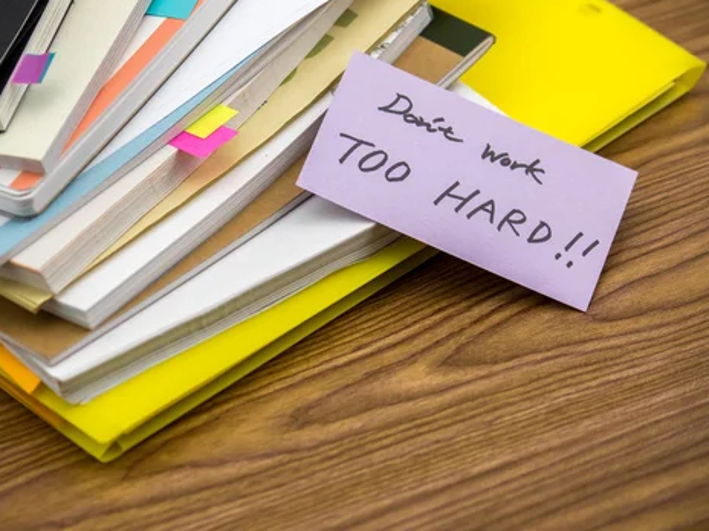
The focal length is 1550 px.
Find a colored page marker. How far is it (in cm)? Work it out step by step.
Pixel: (202, 144)
Edges: (168, 144), (237, 133)
Span in pixels = √((237 − 168)² + (144 − 133)²) = 70 px
Actual span ≈ 2.7 cm
Depth = focal length × actual span ÷ span in pixels = 1550 × 2.7 ÷ 70 = 59.8 cm
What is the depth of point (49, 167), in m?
0.564
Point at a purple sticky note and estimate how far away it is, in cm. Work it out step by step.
Pixel: (469, 182)
Edges: (326, 118), (610, 243)
Span in pixels = √((610 − 326)² + (243 − 118)²) = 310 px
Actual span ≈ 12.4 cm
Depth = focal length × actual span ÷ span in pixels = 1550 × 12.4 ÷ 310 = 62.0 cm
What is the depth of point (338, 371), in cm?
60.7
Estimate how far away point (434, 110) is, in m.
0.621
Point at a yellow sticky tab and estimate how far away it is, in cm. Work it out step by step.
Pixel: (211, 121)
Edges: (185, 131), (233, 109)
Span in pixels = √((233 − 185)² + (131 − 109)²) = 53 px
Actual span ≈ 2.1 cm
Depth = focal length × actual span ÷ span in pixels = 1550 × 2.1 ÷ 53 = 61.4 cm
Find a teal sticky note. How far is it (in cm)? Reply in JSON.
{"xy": [174, 0], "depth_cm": 62.8}
